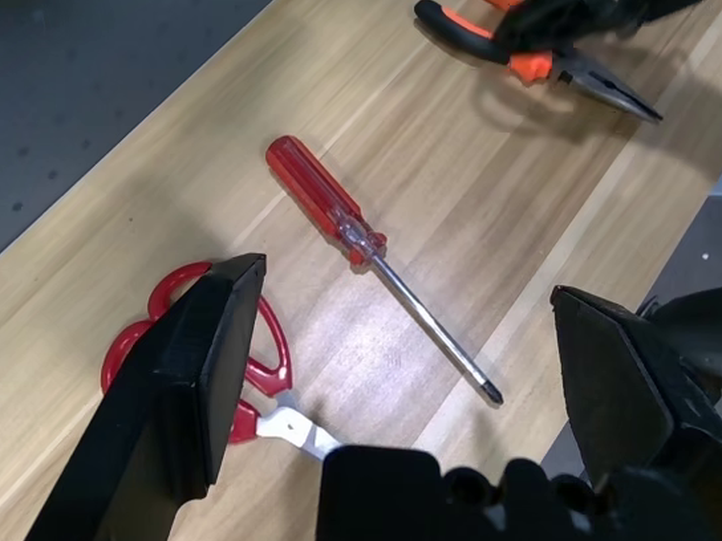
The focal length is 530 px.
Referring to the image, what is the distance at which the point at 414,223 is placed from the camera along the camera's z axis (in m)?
0.286

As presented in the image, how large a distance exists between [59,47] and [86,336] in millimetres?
146

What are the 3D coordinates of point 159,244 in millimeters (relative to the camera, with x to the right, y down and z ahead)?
(-114, -15, 302)

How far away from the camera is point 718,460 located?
0.072m

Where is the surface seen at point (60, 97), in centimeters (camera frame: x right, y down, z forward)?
(-14.3, -8.3, 25.3)

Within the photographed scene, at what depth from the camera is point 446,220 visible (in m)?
0.284

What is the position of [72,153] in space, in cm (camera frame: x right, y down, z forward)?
(-14.9, -6.1, 27.4)

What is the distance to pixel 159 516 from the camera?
3.22 inches

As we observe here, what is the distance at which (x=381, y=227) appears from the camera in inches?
11.36

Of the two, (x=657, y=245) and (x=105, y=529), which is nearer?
(x=105, y=529)

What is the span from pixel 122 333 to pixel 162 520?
22.3 centimetres

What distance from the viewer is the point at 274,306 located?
0.928 feet

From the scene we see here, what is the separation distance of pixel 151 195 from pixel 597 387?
0.280 metres

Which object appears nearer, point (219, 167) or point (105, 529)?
point (105, 529)

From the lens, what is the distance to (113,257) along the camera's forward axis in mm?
303

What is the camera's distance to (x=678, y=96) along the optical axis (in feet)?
0.942

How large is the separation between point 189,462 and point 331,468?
0.036m

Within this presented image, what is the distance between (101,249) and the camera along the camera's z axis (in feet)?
1.002

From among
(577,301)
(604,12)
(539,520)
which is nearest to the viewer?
(539,520)

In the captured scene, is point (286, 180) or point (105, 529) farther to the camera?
point (286, 180)

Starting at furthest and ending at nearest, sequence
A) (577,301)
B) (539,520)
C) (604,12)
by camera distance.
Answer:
1. (604,12)
2. (577,301)
3. (539,520)

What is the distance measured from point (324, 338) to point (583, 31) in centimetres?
20.8

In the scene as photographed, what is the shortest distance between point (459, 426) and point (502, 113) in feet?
0.578
